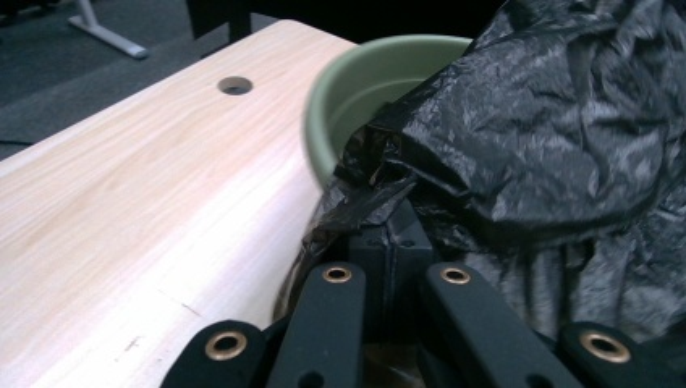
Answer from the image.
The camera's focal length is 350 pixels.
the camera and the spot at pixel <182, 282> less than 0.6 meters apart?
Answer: Yes.
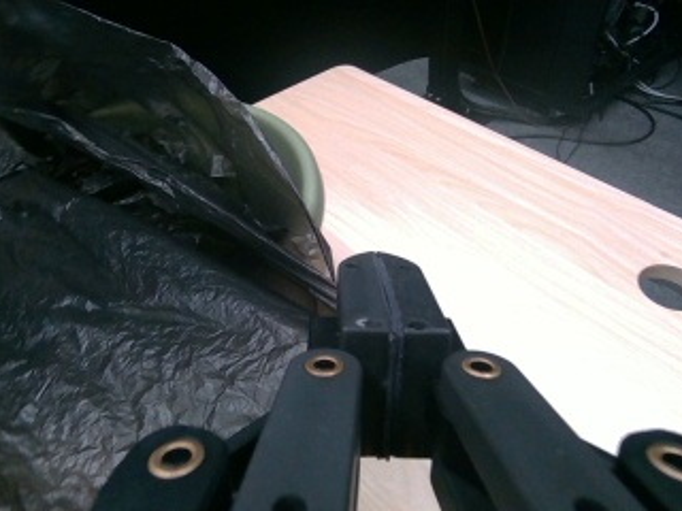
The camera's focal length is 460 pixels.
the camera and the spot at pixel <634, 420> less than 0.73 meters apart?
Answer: Yes.
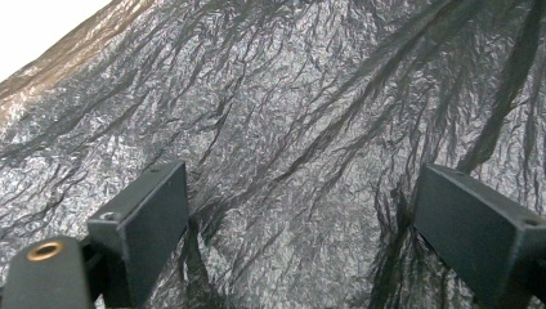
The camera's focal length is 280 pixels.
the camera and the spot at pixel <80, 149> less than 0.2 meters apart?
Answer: Yes.
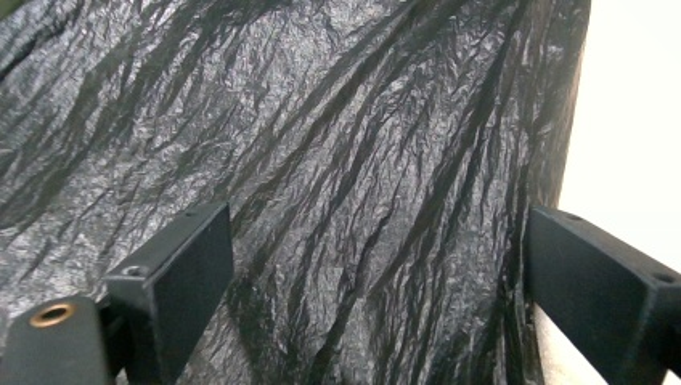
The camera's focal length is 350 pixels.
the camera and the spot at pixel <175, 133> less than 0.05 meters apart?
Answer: No.
